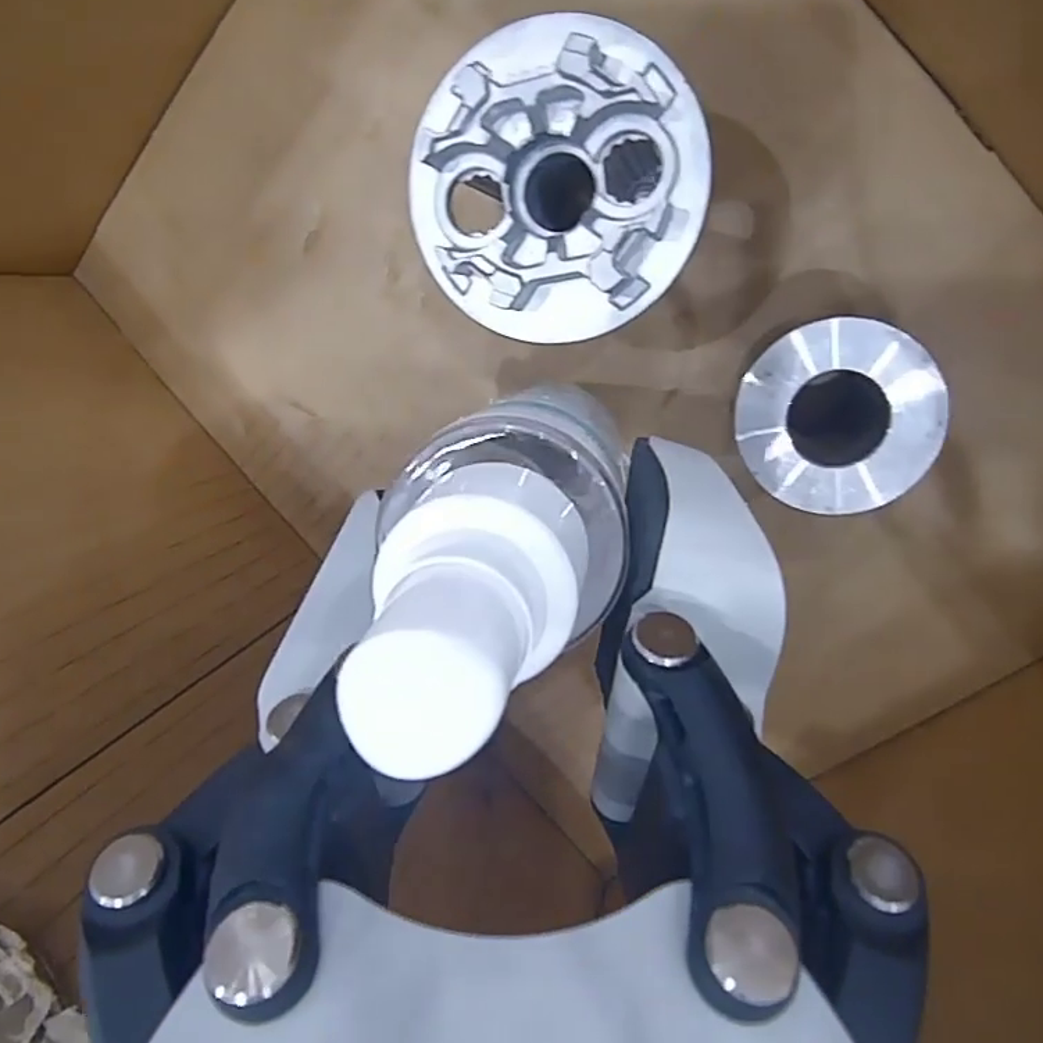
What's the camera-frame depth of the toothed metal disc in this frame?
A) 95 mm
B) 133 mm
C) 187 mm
B

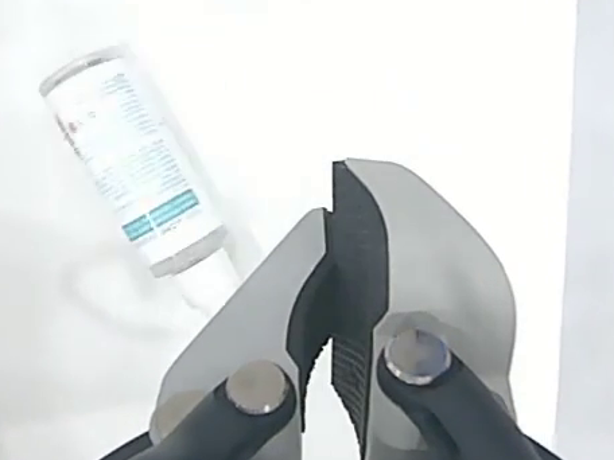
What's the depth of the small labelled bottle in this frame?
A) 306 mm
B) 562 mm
A

